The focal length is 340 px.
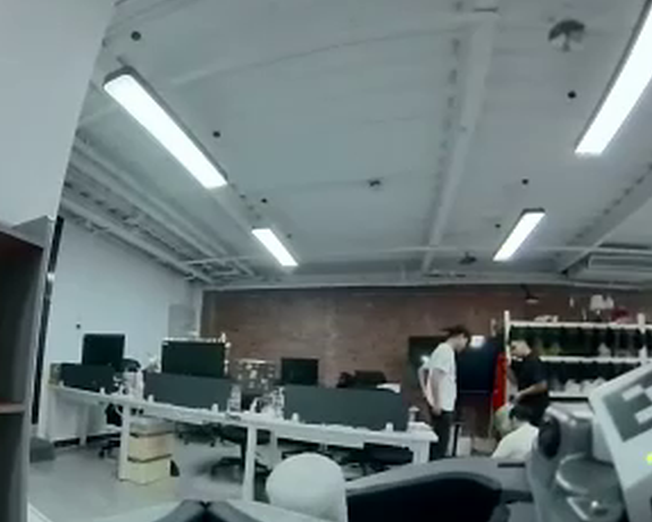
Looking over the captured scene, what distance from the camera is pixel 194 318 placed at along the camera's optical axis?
4.974 m

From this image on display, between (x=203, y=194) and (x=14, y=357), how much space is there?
324.0 centimetres

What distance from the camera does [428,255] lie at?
15.937 feet

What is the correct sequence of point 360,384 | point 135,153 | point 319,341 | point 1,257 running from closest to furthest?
point 1,257 → point 135,153 → point 360,384 → point 319,341

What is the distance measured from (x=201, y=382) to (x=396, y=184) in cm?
258.5

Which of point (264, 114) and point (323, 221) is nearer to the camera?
point (264, 114)

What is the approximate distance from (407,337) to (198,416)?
3.549 meters

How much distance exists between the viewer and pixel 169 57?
6.170 feet

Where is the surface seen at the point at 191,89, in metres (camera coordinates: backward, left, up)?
(-2.168, 0.824, 1.207)

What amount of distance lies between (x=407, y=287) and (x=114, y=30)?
4.715 meters

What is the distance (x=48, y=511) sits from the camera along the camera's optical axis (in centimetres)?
133.3

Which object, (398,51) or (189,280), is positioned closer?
(398,51)

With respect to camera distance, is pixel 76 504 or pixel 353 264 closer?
pixel 76 504

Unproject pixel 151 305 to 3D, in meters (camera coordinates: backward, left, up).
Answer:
(-4.465, 2.485, -0.584)

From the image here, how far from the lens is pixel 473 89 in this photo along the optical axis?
2.112m

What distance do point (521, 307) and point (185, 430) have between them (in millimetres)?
5210

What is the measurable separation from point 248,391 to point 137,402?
0.969 meters

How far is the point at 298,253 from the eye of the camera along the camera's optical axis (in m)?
5.023

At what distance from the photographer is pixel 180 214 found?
3651 millimetres

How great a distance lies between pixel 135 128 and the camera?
2.364m

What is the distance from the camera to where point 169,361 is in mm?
2543

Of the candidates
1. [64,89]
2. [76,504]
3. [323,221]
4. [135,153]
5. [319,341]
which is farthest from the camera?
[319,341]

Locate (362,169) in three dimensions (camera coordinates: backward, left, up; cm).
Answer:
(-325.4, -34.1, 82.6)
